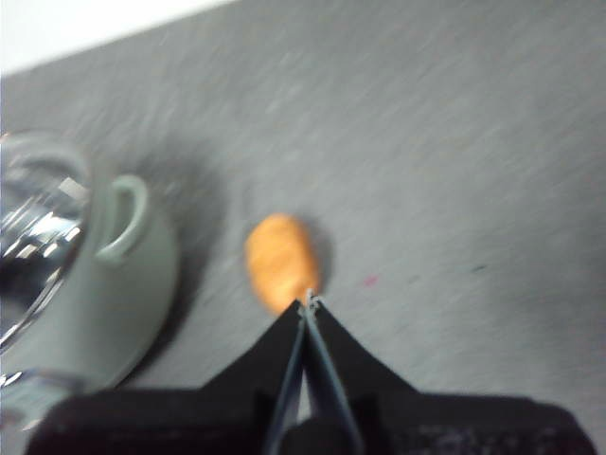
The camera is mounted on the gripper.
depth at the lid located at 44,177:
0.43 meters
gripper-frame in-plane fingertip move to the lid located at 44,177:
Left: 0.26 meters / down: 0.04 meters
